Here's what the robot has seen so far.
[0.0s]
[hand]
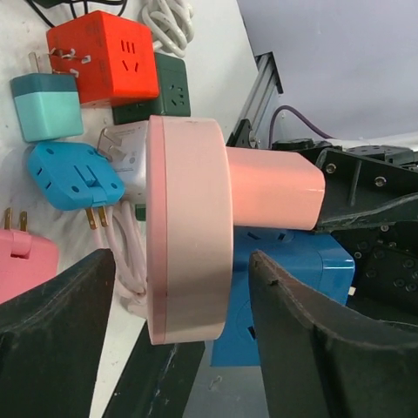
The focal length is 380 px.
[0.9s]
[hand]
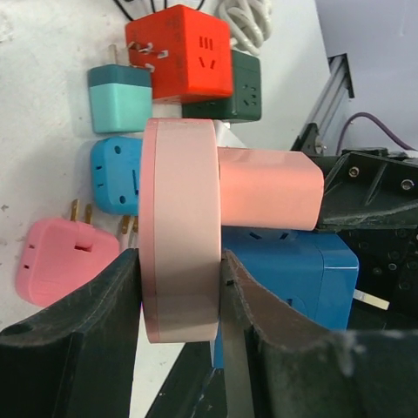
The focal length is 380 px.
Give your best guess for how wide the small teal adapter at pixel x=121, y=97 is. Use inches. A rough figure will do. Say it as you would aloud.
two inches

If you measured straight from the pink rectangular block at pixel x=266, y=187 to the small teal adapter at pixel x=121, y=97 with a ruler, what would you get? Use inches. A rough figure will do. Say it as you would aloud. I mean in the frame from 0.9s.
six inches

